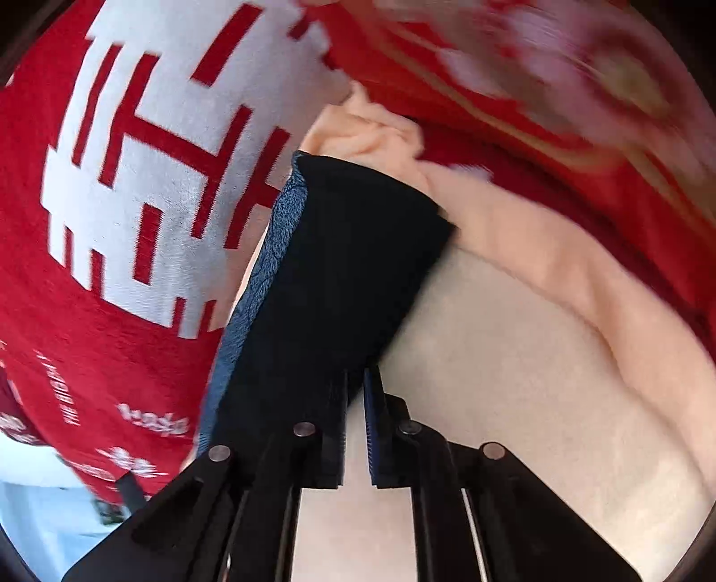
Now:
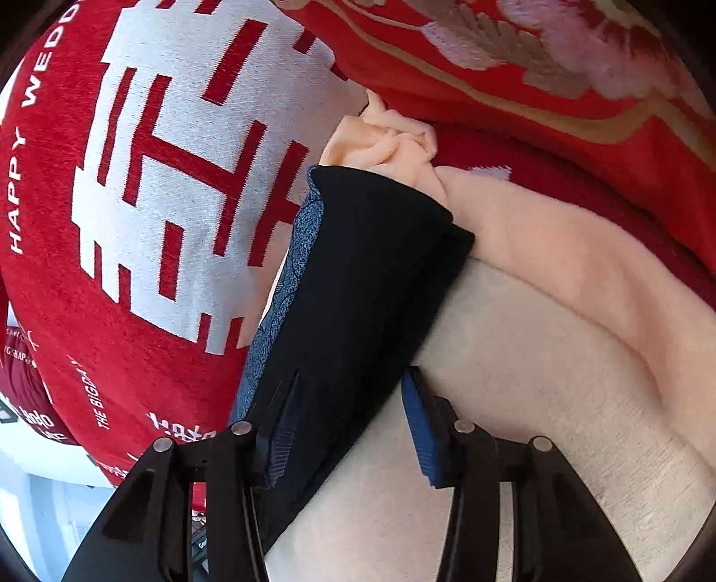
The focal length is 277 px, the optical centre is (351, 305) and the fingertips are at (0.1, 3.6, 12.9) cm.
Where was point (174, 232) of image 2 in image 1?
[152, 214]
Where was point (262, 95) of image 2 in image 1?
[251, 79]
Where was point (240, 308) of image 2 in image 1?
[214, 290]
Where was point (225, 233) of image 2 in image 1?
[204, 215]
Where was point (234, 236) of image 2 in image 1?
[213, 218]
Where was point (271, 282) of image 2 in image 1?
[246, 264]
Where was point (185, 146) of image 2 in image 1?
[169, 127]
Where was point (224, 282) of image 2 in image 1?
[201, 265]
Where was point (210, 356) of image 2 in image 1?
[183, 340]
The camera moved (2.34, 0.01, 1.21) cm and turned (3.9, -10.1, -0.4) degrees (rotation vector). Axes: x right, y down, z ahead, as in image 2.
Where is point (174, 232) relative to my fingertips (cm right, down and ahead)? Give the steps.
In image 1: (152, 214)
Lens distortion: too large to triangulate
Estimated depth ≈ 21.6 cm
Right of the camera ≈ -16.8 cm
Down from the camera ≈ -6.9 cm
From the fingertips = (right, down, depth) − fingertips = (-16.8, -6.9, 21.6) − (0.1, 3.6, 12.9) = (-16.9, -10.5, 8.7) cm
If I closed now, would that point be between the fingertips? no
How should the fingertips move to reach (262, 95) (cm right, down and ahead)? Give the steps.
In image 1: (251, 79)
Lens distortion: too large to triangulate
Estimated depth ≈ 17.2 cm
Right of the camera ≈ -7.4 cm
Down from the camera ≈ -17.5 cm
From the fingertips = (right, down, depth) − fingertips = (-7.4, -17.5, 17.2) − (0.1, 3.6, 12.9) = (-7.5, -21.1, 4.3) cm
If I closed now, would that point be between the fingertips? no
